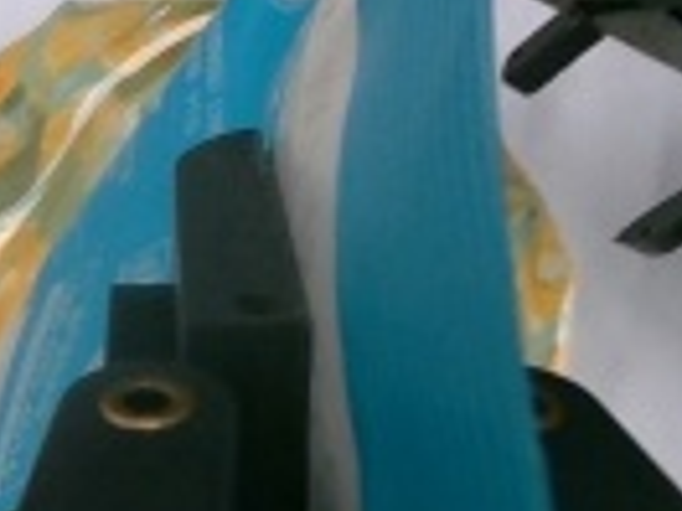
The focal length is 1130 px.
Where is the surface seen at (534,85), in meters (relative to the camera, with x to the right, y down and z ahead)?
(0.078, -0.071, 0.477)

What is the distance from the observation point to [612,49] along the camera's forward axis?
59.9cm

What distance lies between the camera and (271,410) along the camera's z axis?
82 millimetres

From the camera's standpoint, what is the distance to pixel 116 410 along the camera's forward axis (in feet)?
0.24

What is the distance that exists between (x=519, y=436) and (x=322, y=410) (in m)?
0.02

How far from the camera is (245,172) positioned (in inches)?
4.27

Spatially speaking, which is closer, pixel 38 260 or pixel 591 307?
pixel 38 260

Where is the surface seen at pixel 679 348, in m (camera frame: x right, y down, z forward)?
(0.145, 0.039, 0.528)

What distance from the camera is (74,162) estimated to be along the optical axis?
35.8 centimetres

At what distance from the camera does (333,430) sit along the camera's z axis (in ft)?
0.27

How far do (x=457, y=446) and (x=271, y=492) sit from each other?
2.0 cm

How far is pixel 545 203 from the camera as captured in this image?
0.49 m

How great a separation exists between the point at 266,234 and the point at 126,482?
3.2cm

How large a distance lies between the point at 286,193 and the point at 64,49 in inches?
12.03

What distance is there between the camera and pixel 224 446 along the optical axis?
0.07 metres

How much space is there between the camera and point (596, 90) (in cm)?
58.2

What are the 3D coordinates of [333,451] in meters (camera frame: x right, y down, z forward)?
(-0.001, 0.014, 0.081)
